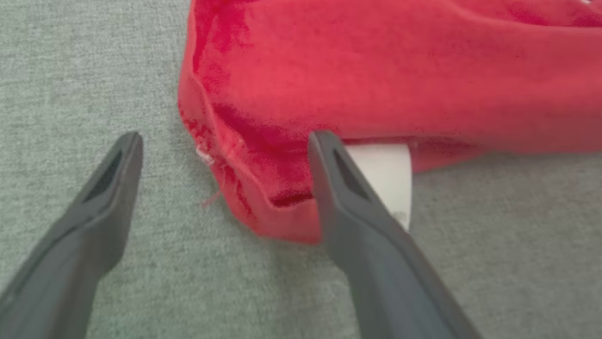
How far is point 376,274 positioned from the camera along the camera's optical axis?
0.08 metres

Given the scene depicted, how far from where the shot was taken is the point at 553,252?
146mm

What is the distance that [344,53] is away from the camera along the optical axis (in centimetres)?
12.5

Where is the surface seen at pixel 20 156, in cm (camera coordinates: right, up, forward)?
(-8.8, 0.4, 11.7)

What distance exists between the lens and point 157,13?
16.0cm

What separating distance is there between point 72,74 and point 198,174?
6.2 cm

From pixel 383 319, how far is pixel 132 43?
13.0 cm

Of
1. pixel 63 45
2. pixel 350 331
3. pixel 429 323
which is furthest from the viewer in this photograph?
pixel 63 45

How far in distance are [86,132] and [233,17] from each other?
61 mm

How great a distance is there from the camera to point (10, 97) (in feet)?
0.41

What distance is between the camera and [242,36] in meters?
0.12

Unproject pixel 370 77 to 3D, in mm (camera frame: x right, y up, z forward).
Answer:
(20, 27, 126)

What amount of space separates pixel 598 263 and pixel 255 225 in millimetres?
109

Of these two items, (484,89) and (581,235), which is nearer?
(484,89)

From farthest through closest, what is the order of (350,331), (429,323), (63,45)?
(63,45) > (350,331) > (429,323)

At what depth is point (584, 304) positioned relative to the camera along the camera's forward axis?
140mm

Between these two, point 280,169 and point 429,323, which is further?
point 280,169

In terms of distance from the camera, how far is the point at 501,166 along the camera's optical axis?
0.16m

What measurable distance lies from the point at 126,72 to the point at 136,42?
0.02 metres

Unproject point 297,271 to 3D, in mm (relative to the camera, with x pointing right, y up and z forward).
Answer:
(-1, -28, 122)

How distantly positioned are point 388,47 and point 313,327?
0.268 feet

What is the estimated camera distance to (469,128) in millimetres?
132

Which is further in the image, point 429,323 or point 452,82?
point 452,82
